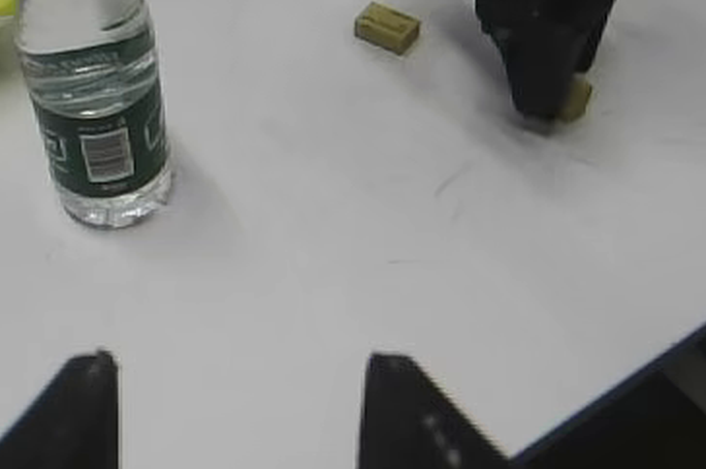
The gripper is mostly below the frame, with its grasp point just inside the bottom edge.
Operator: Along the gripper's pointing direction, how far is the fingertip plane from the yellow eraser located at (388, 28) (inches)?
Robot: 16.4
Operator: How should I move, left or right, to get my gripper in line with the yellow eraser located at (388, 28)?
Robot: right
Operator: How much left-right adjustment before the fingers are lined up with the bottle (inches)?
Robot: 2.1 to the left
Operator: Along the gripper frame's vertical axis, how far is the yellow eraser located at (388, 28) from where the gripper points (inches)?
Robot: 1.7 down
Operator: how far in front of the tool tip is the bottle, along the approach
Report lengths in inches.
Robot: 10.4
